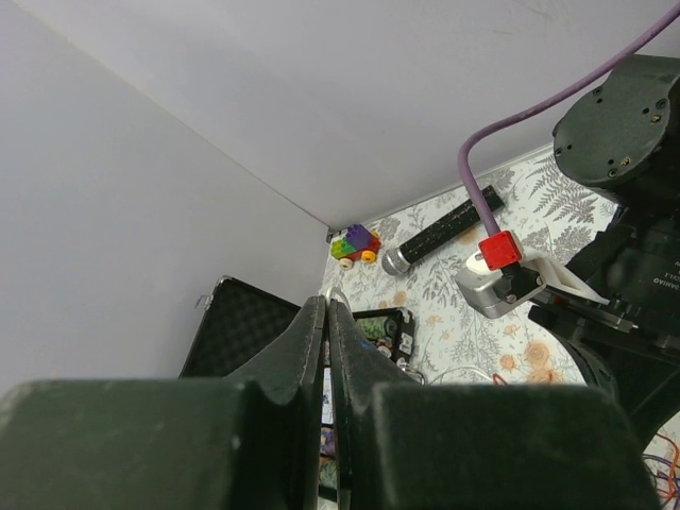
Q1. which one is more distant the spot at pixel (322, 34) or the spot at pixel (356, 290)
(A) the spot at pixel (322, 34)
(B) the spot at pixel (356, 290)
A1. (B) the spot at pixel (356, 290)

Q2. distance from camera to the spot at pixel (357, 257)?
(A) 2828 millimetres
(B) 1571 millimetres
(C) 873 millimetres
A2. (C) 873 millimetres

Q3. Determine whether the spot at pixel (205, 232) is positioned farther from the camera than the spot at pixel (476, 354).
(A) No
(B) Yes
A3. (B) Yes

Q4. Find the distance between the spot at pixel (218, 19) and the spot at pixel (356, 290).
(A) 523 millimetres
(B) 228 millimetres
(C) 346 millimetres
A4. (A) 523 millimetres

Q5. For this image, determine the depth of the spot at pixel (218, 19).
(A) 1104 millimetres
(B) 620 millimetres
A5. (B) 620 millimetres

